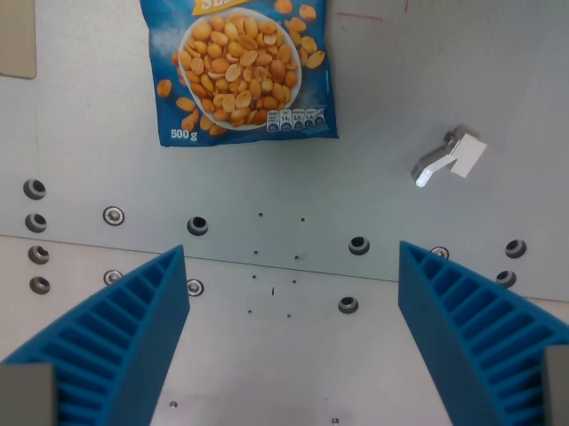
Please determine how far apart the point at (303, 389) and the grey metal table located at (284, 354) are.
=> About 0.047 m, straight-line.
Is the point at (206, 115) or the point at (303, 389) the nearer one?
=> The point at (206, 115).
Taking depth into account, what's the distance between the point at (206, 115) and the point at (195, 70)?
=> Roughly 0.034 m in a straight line.
How far into the scene is the grey metal table located at (284, 354), counting from the camera?
=> Maybe 0.527 m.
Estimate the distance from the camera to the point at (390, 62).
=> Estimated at 0.410 m.
How long would a straight line from the point at (282, 46) to the point at (318, 367) be?
=> It comes to 0.312 m.
